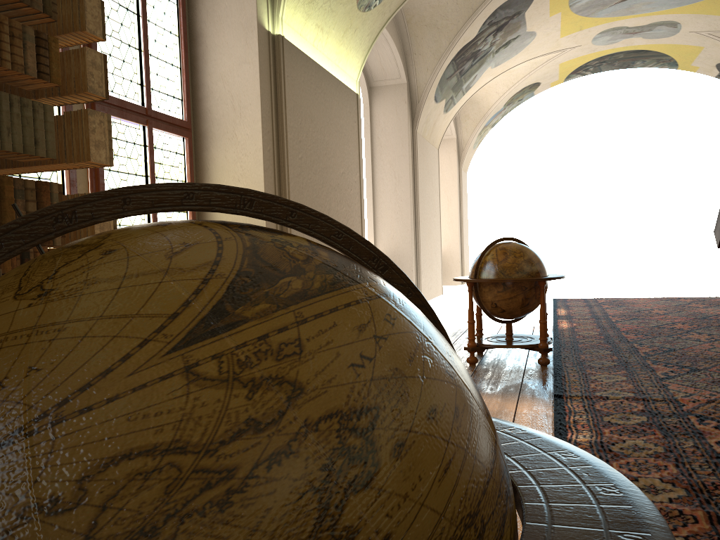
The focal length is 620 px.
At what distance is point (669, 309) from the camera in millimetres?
11969

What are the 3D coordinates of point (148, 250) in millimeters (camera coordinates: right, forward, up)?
(-243, 715, 36)

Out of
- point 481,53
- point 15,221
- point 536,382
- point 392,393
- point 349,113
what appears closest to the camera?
point 392,393

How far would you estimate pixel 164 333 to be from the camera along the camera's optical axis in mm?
605

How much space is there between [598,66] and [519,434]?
2328 centimetres

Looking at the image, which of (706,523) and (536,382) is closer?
(706,523)

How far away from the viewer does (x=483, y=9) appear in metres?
13.4

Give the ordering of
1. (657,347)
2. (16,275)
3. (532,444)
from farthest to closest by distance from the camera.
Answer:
1. (657,347)
2. (532,444)
3. (16,275)

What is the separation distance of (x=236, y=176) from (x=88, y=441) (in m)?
7.03

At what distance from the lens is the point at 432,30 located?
1384cm

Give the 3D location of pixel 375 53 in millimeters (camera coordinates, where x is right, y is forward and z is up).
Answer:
(352, 13883, 5108)

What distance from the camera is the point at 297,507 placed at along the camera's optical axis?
547 millimetres

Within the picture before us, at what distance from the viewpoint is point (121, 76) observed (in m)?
6.20

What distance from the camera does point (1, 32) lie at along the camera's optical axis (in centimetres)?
265

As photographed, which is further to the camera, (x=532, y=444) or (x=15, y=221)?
(x=532, y=444)

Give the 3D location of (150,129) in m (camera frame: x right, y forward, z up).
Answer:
(-2.19, 6.52, 1.60)

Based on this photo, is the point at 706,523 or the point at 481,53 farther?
the point at 481,53

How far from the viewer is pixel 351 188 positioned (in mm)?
10103

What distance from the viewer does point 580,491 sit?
0.89m

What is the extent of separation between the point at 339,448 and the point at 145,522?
18 centimetres

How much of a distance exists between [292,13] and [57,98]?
17.1 feet

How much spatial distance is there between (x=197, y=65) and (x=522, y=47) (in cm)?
1237

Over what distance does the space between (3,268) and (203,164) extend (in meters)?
3.66
